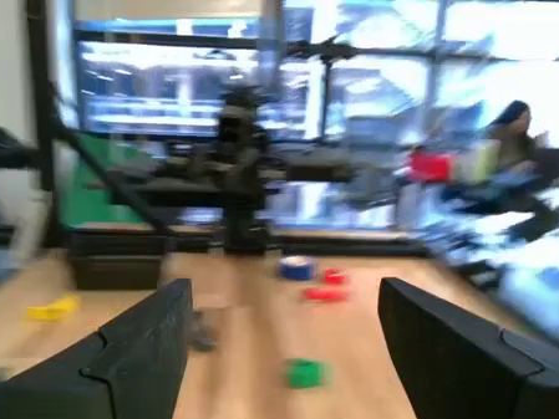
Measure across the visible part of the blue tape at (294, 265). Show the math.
Real span ≈ 5.5 cm
Edges: (279, 268), (313, 268)
Span in the image = 313 − 279 = 34 px
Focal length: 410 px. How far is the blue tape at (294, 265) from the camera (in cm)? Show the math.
Distance from the camera = focal length × real span ÷ span in the image = 410 × 5.5 ÷ 34 = 66.3 cm
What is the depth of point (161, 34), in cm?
317.7
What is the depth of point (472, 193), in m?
3.138
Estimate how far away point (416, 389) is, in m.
0.087
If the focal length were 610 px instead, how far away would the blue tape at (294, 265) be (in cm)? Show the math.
Distance from the camera = focal length × real span ÷ span in the image = 610 × 5.5 ÷ 34 = 98.7 cm
